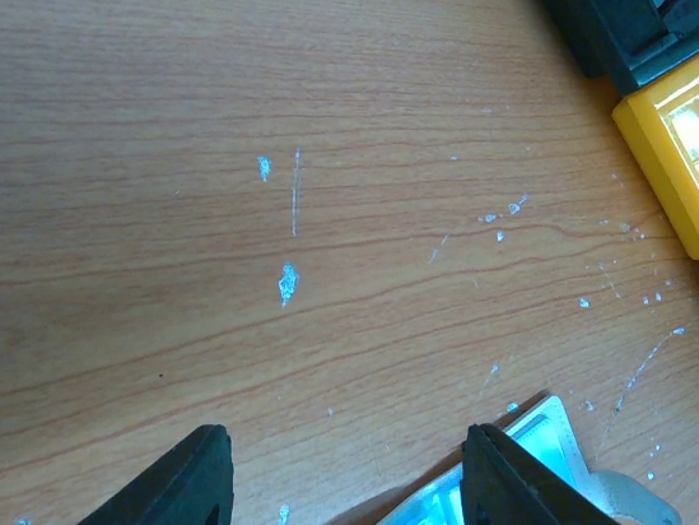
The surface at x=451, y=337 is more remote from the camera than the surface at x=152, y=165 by 4.7 centimetres.
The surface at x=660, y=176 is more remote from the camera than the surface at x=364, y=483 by 10.0 centimetres.
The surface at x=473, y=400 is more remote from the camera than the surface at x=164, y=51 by 4.0 centimetres.
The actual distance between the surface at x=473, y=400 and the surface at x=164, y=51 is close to 16.3 centimetres.
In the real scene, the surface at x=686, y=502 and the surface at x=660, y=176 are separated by 16.9 centimetres, point to point.
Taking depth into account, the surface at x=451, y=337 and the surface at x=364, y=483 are 6.3 centimetres apart.
